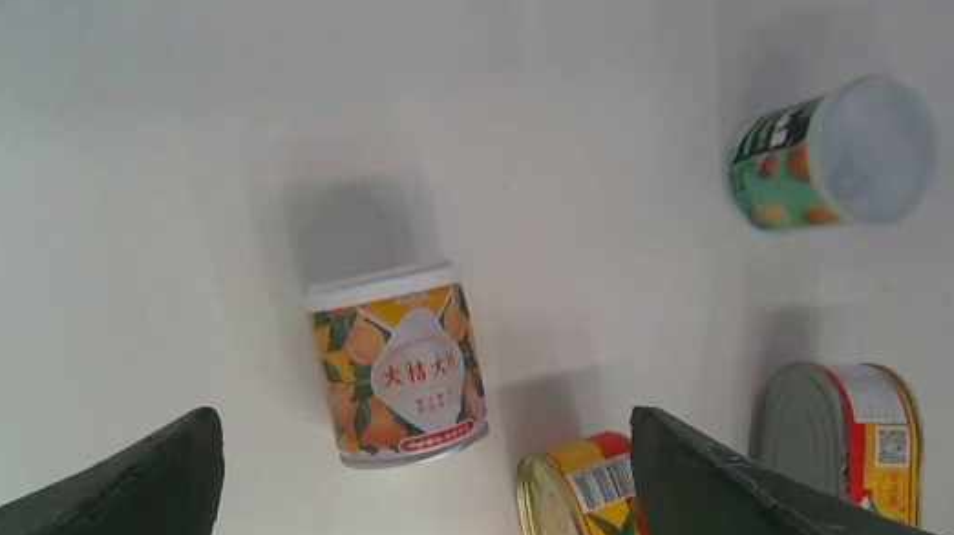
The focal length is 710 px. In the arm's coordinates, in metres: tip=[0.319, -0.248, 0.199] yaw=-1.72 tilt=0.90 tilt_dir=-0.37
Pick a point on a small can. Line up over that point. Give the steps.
Small can: pixel (837, 428)
Spot straight below the gripper: (334, 383)
Gap right in the image ≈ 0.231 m
Gap up in the image ≈ -0.026 m
Image right, in the arm's axes = (cos(yaw), sin(yaw)) = (cos(-1.72), sin(-1.72)) = (-0.149, -0.989)
Image up, in the arm's axes = (-sin(yaw), cos(yaw)) = (0.989, -0.149)
Move = gap right × image right + gap up × image up = 0.231 × (-0.149, -0.989) + (-0.026) × (0.989, -0.149) = (-0.060, -0.225) m
New position = tip + move = (0.319, -0.248) + (-0.060, -0.225) = (0.259, -0.473) m
Distance to move = √((-0.060)² + (-0.225)²) = 0.233 m
Already lined up (within 0.02 m)? 0.233 ≥ 0.02, so no
